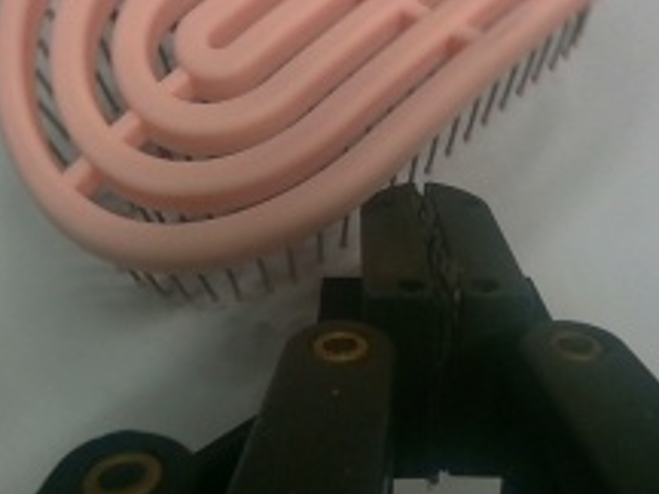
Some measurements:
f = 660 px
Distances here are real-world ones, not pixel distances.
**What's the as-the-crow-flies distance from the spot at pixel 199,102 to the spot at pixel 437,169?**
0.052 m

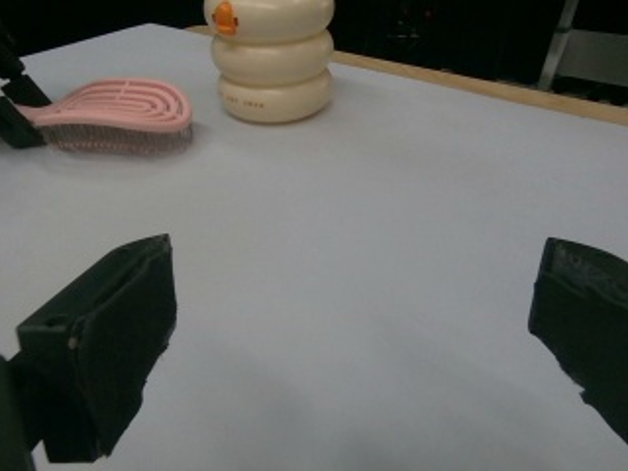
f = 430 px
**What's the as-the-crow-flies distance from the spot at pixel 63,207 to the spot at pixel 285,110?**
0.178 m

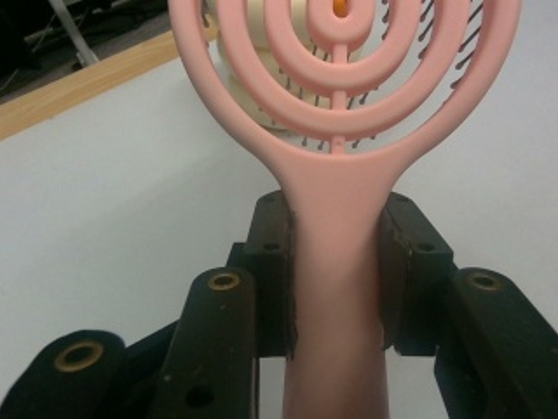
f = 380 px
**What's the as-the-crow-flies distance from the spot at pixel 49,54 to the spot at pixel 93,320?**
1.769 m

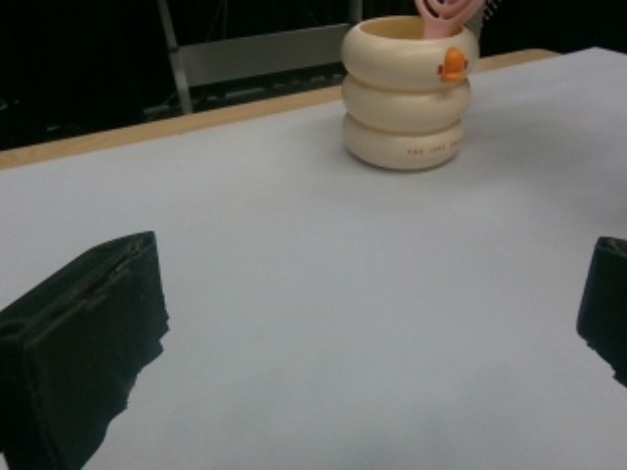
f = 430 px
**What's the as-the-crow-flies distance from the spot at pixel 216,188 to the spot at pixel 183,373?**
0.168 m

